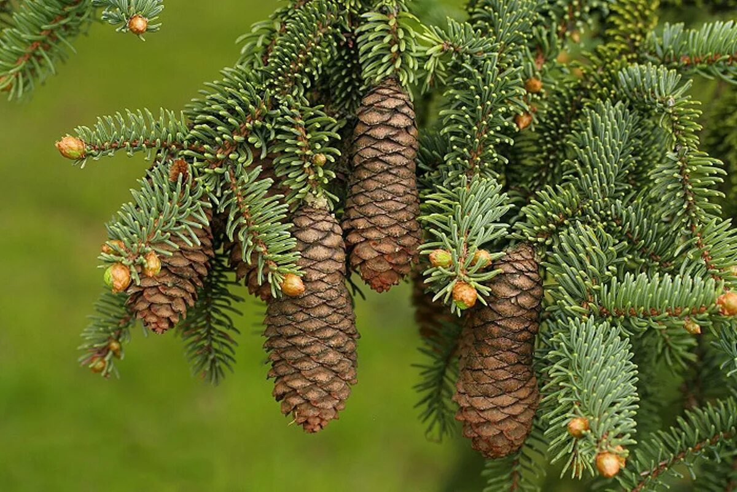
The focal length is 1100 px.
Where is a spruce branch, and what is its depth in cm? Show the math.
Location: (588, 392)
Edges: (579, 477), (589, 318)
Apparent size = sqrt((589 - 579)**2 + (477 - 318)**2) = 159 px
True size ~ 6.6 cm
Depth = focal length * true size / apparent size = 1100 * 6.6 / 159 = 45.7 cm
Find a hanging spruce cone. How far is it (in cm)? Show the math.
Location: (314, 328)
Edges: (308, 432), (319, 208)
Apparent size = sqrt((319 - 308)**2 + (432 - 208)**2) = 224 px
True size ~ 10.0 cm
Depth = focal length * true size / apparent size = 1100 * 10.0 / 224 = 49.1 cm
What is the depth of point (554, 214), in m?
0.502
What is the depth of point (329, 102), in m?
0.533
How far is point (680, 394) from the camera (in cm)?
64.9
